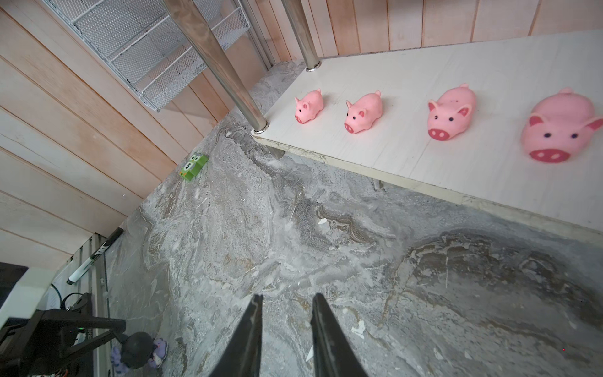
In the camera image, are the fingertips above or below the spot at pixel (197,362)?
above
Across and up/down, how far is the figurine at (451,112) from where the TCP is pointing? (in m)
0.14 m right, 0.06 m up
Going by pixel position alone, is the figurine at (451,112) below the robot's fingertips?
no
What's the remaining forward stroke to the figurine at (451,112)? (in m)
0.13 m
